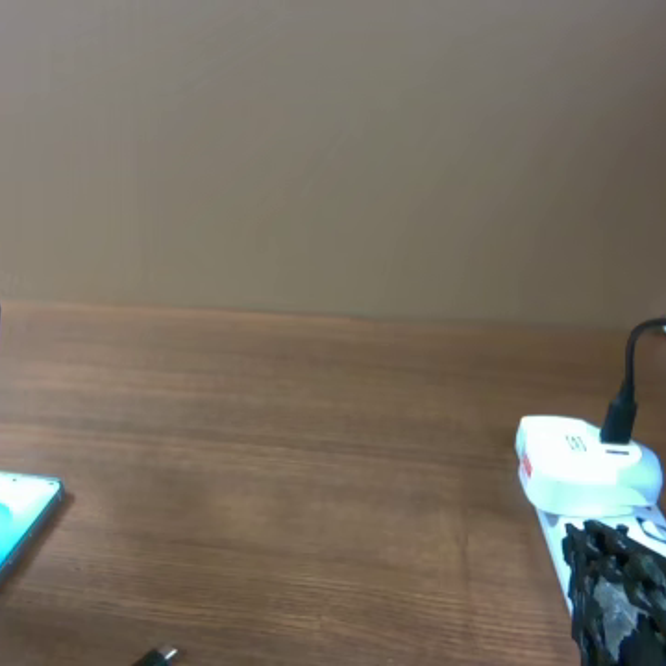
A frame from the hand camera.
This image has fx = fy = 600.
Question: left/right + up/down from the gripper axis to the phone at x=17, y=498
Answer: left 6.5 in / down 6.8 in

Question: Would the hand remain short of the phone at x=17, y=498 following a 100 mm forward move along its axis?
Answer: yep

